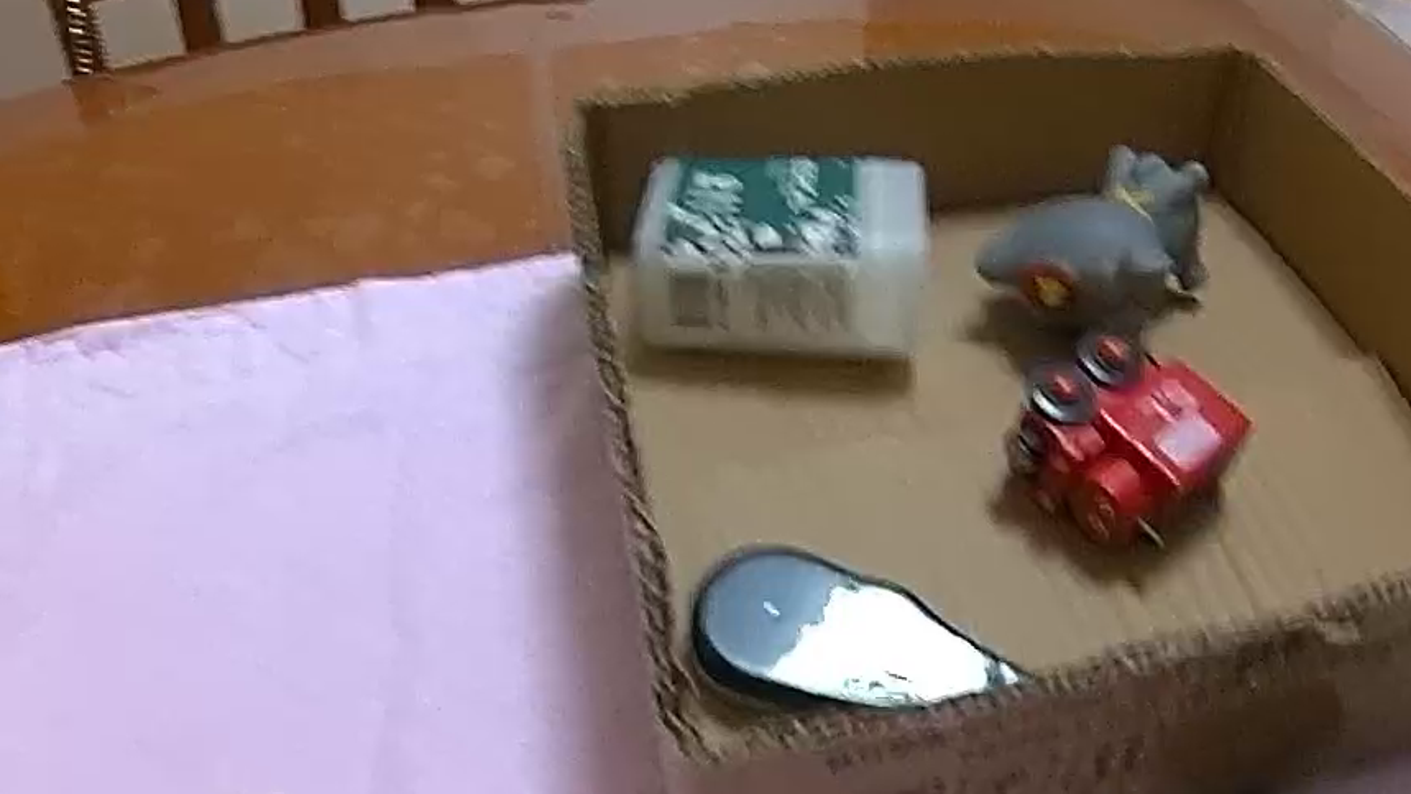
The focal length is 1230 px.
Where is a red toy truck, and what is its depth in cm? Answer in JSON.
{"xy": [1124, 438], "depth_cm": 29.2}
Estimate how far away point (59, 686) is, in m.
0.303
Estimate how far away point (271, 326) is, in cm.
40.1
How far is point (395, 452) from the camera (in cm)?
35.8
